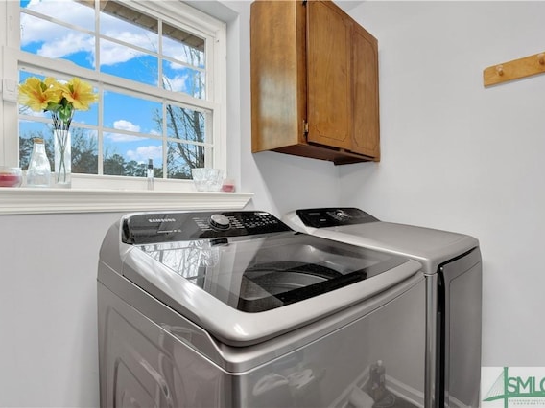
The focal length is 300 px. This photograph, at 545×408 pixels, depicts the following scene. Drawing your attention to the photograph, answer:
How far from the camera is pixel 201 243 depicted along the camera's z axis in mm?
1031

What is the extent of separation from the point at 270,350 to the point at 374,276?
0.42 metres

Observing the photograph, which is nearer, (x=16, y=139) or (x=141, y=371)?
(x=141, y=371)

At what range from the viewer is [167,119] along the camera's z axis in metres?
1.59

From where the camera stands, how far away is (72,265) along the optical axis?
3.57 ft

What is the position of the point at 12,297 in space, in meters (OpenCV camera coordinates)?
(-0.84, 0.30, 0.97)

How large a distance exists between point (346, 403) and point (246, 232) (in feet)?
2.33

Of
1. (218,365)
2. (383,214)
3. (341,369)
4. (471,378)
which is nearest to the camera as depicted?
(218,365)

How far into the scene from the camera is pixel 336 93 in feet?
5.38

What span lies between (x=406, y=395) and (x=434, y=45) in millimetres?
1839

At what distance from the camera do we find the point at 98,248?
1.15 metres

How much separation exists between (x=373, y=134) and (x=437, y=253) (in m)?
1.06

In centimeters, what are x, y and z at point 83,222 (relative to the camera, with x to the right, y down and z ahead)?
(-70, 7, 111)

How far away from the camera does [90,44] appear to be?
132 centimetres

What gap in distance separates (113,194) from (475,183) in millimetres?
1775

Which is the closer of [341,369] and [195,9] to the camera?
[341,369]

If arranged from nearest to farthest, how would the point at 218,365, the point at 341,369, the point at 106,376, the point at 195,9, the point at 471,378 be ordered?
the point at 218,365, the point at 341,369, the point at 106,376, the point at 471,378, the point at 195,9

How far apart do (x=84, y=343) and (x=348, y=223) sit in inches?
54.2

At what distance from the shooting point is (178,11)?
1571 mm

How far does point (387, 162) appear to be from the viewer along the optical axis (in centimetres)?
201

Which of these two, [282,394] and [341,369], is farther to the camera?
[341,369]

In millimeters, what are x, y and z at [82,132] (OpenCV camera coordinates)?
(-823, -309, 1298)

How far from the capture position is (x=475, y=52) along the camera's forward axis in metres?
1.63
